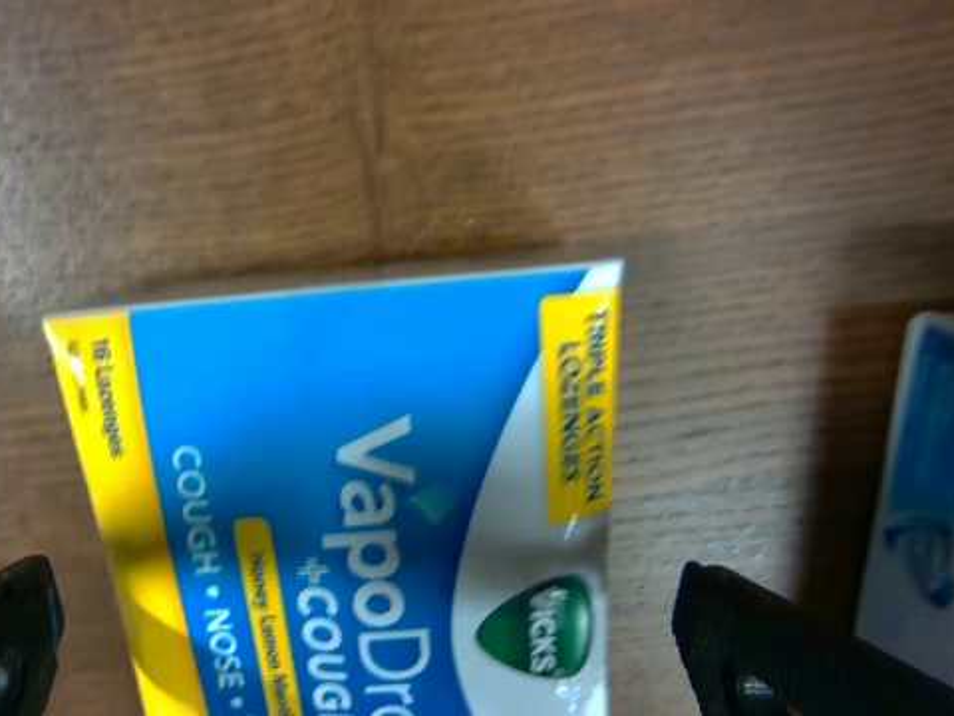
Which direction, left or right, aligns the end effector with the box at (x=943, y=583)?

right

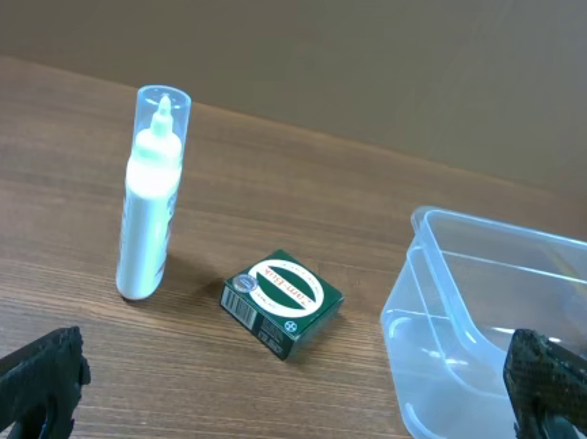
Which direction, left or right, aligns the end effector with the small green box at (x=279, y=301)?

left

